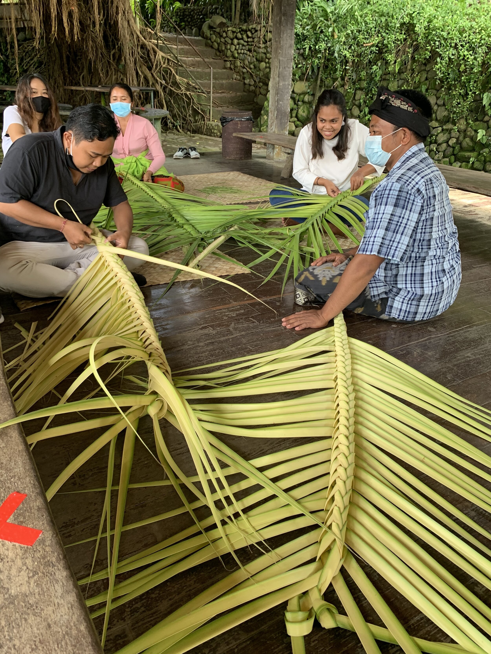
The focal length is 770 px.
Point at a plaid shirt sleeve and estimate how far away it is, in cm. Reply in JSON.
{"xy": [391, 222], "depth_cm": 228.0}
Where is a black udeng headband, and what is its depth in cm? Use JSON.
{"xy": [399, 112], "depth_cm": 225.2}
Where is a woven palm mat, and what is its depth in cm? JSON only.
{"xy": [176, 257], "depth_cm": 305.9}
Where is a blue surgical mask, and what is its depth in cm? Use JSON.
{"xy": [377, 150], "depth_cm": 245.0}
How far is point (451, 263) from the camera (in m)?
2.468
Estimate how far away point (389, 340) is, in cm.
246.4
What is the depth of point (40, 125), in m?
3.268
